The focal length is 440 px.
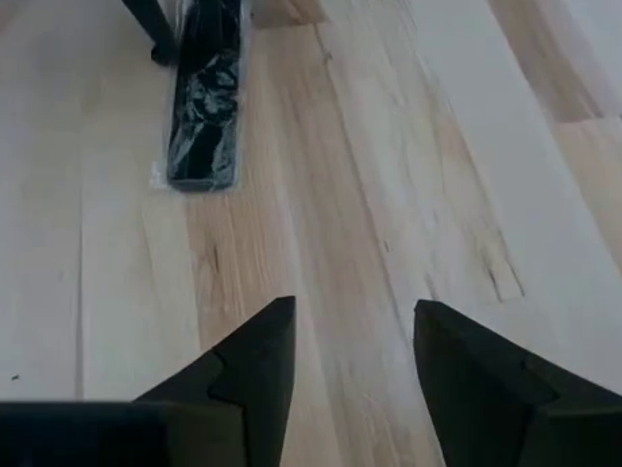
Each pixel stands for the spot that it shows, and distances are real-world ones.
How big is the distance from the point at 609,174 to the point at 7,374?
266mm

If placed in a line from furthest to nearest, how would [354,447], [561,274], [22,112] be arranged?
1. [22,112]
2. [561,274]
3. [354,447]

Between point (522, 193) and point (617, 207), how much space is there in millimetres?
43

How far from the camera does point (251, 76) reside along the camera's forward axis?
21.9cm

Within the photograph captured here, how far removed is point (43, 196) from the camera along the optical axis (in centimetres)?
18.9

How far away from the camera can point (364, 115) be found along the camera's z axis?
0.693 feet

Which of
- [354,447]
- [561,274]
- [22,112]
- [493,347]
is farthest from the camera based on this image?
[22,112]

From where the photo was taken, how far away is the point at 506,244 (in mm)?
187

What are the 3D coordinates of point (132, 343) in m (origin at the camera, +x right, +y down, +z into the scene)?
(-0.068, 0.042, 0.166)

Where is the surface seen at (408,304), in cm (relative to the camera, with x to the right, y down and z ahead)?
(3.9, 2.8, 17.5)

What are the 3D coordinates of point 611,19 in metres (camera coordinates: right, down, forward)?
(0.167, -0.119, 0.242)

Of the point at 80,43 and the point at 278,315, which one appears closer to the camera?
the point at 278,315

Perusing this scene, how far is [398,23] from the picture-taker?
23.6 centimetres

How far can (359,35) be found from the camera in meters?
0.231

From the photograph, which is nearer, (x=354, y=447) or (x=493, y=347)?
(x=493, y=347)

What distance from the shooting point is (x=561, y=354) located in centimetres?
16.9

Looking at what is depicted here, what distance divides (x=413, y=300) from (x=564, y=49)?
0.544ft

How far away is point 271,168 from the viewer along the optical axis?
198 millimetres

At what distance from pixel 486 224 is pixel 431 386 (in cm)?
11.6

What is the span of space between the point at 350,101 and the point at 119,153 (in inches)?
4.35

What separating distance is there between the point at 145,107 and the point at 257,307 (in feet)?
0.368

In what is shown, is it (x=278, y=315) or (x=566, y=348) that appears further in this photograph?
(x=566, y=348)

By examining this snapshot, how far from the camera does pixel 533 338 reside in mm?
171
